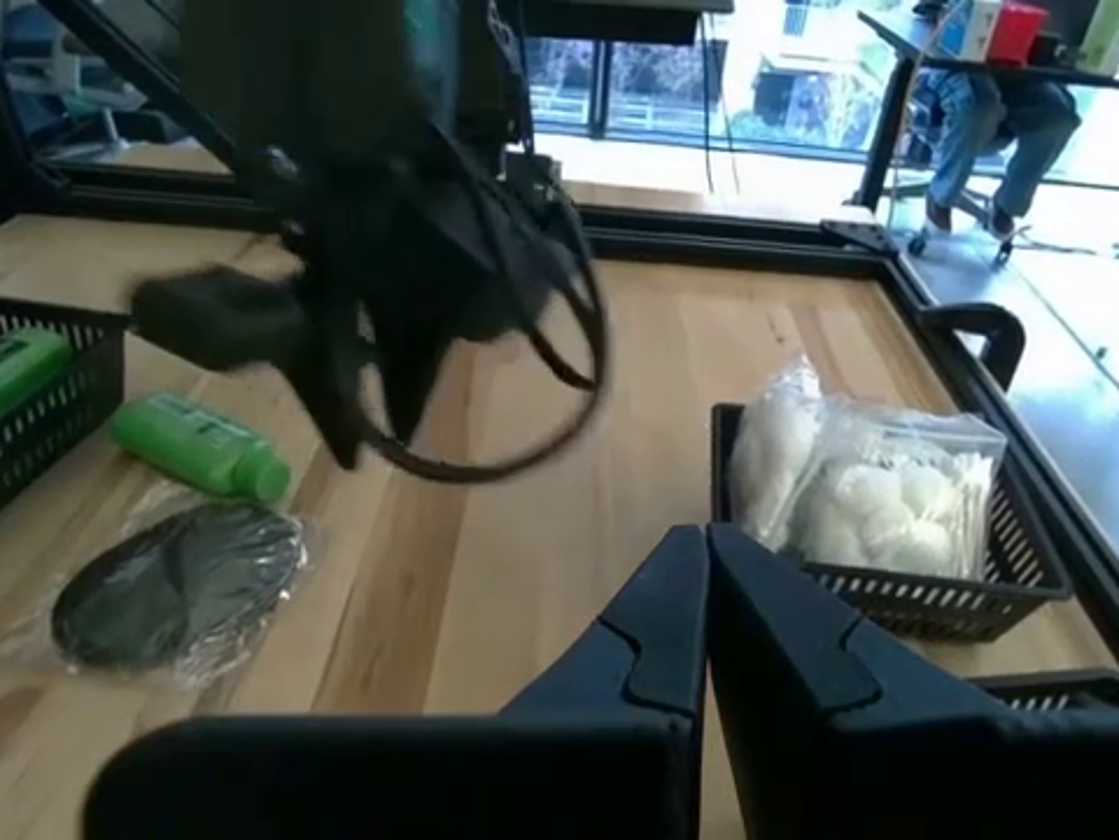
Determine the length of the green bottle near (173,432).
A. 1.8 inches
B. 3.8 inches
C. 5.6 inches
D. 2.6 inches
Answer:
B. 3.8 inches
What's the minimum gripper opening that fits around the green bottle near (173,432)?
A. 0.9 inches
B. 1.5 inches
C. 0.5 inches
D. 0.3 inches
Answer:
B. 1.5 inches
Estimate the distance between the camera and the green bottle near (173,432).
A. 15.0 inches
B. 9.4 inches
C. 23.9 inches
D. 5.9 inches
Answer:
A. 15.0 inches
